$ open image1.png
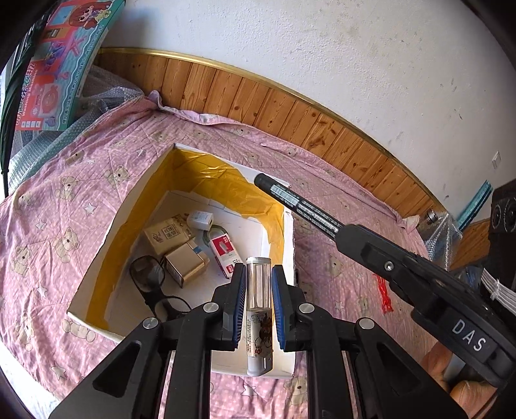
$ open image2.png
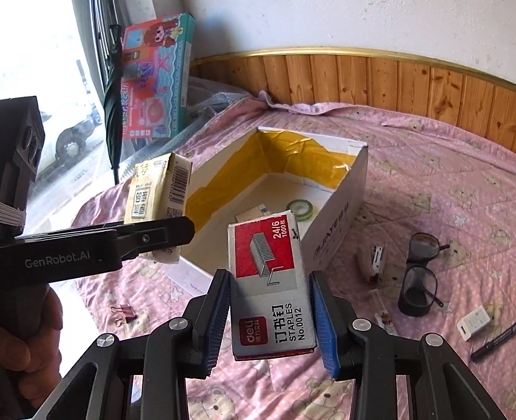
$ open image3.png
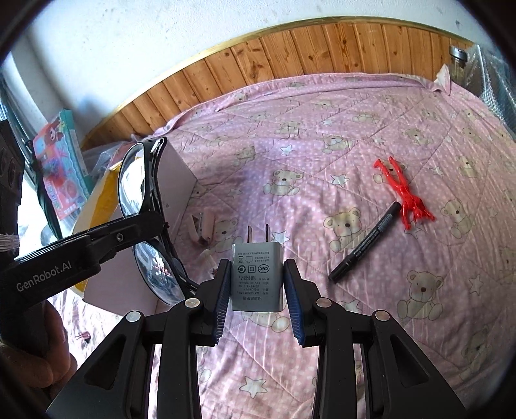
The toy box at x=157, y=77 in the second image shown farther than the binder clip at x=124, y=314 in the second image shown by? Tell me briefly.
43.5 cm, approximately.
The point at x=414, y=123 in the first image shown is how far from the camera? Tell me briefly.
Approximately 50.2 cm.
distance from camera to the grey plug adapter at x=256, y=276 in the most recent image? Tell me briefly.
Close to 11.0 cm.
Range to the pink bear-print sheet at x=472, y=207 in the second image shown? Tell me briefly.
36.1 cm or so.
